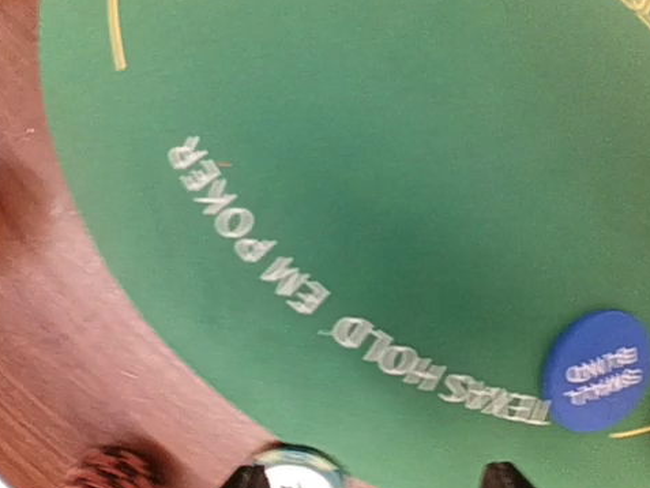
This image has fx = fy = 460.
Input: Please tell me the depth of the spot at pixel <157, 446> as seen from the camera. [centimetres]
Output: 16.1
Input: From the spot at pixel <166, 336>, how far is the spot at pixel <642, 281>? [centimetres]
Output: 17.7
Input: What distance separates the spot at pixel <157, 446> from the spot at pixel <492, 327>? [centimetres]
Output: 13.3
